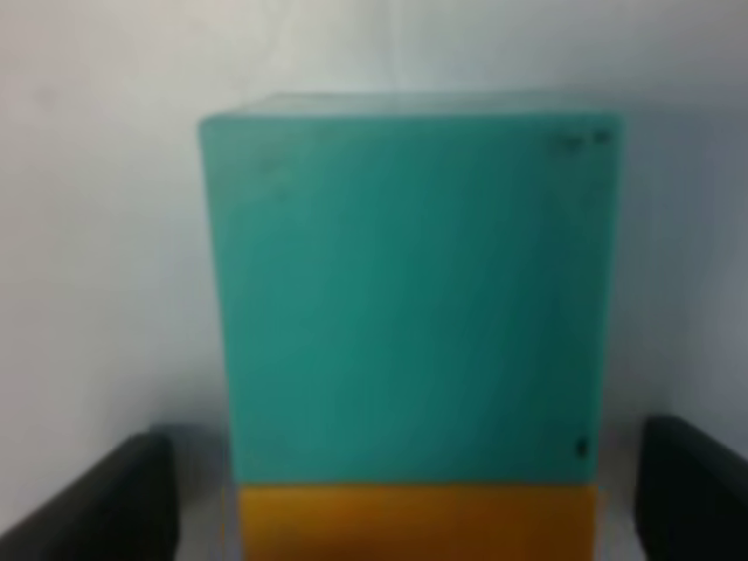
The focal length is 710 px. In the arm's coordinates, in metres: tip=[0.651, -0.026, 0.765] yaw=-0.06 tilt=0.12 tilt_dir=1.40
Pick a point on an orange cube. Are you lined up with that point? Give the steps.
Orange cube: at (414, 524)
Going straight down, the gripper lands at: (391, 458)
Offset right in the picture ≈ 0.001 m
Offset up in the picture ≈ 0.006 m (measured parallel to the ground, though from here the point appears below the landing spot)
Picture right, in the arm's axes = (cos(yaw), sin(yaw)) = (cos(-0.06), sin(-0.06)) = (0.998, -0.060)
Picture up, in the arm's axes = (-sin(yaw), cos(yaw)) = (0.060, 0.998)
Move = offset right · picture right + offset up · picture up = 0.001 · (0.998, -0.060) + 0.006 · (0.060, 0.998) = (0.001, 0.006) m
New position = tip + move = (0.651, -0.026) + (0.001, 0.006) = (0.652, -0.020) m
Distance to move = √(0.001² + 0.006²) = 0.006 m
Lined up (within 0.02 m)? 0.006 < 0.02, so yes
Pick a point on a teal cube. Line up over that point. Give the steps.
Teal cube: at (409, 293)
Going straight down, the gripper lands at: (391, 458)
Offset right in the picture ≈ 0.000 m
Offset up in the picture ≈ 0.037 m
Picture right, in the arm's axes = (cos(yaw), sin(yaw)) = (cos(-0.06), sin(-0.06)) = (0.998, -0.060)
Picture up, in the arm's axes = (-sin(yaw), cos(yaw)) = (0.060, 0.998)
Move = offset right · picture right + offset up · picture up = 0.000 · (0.998, -0.060) + 0.037 · (0.060, 0.998) = (0.002, 0.037) m
New position = tip + move = (0.651, -0.026) + (0.002, 0.037) = (0.653, 0.011) m
Distance to move = √(0.002² + 0.037²) = 0.037 m
Lined up already (within 0.02 m)? 0.037 ≥ 0.02, so no
